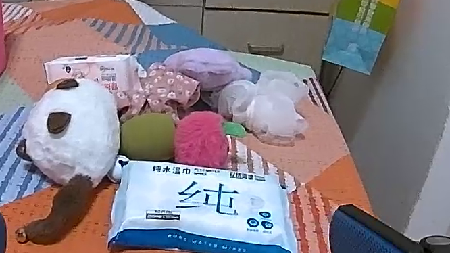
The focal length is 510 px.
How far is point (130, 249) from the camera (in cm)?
32.3
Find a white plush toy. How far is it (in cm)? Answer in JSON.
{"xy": [71, 131], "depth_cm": 35.0}
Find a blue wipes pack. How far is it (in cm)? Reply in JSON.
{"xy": [198, 210], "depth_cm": 32.3}
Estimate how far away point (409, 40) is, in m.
0.853
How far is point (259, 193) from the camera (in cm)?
35.0
